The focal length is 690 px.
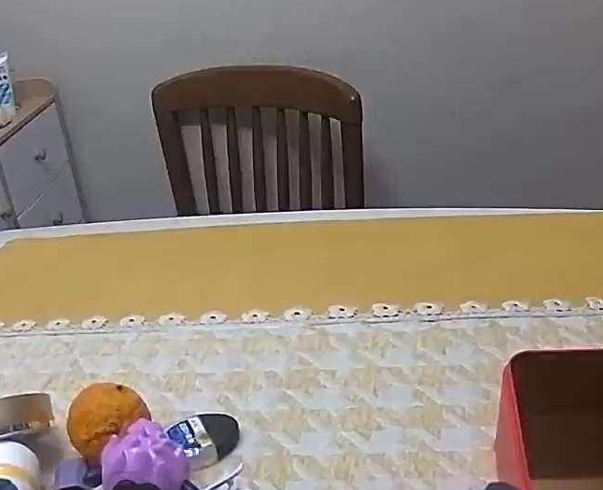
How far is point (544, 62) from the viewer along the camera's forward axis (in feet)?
4.214

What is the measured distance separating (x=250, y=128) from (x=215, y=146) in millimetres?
87

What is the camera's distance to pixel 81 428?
0.400 metres

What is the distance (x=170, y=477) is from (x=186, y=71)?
1.088m

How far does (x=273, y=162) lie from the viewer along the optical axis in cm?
135.4

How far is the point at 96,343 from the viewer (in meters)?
0.554

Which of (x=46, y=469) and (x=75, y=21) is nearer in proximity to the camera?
(x=46, y=469)

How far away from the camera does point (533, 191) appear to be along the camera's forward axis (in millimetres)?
1407

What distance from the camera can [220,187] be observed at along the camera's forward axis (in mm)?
1422

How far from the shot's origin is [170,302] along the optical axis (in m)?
0.596

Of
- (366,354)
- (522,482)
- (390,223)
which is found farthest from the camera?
(390,223)

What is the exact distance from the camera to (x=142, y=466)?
36.5 cm

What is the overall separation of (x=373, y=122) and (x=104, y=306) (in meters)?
0.878

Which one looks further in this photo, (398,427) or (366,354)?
(366,354)

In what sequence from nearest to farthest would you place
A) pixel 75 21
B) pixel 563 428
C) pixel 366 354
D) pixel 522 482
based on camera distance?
1. pixel 522 482
2. pixel 563 428
3. pixel 366 354
4. pixel 75 21

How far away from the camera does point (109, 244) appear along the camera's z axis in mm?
717

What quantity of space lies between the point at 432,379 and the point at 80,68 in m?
1.111

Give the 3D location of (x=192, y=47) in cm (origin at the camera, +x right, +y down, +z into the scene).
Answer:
(-20.6, -39.0, 131.4)

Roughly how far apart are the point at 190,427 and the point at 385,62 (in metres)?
1.027

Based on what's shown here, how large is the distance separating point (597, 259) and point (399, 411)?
271 mm

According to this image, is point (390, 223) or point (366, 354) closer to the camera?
point (366, 354)

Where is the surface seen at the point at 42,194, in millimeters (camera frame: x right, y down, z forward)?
(-487, -103, 1255)

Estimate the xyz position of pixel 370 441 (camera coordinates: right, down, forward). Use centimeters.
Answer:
(4.4, 12.3, 42.6)
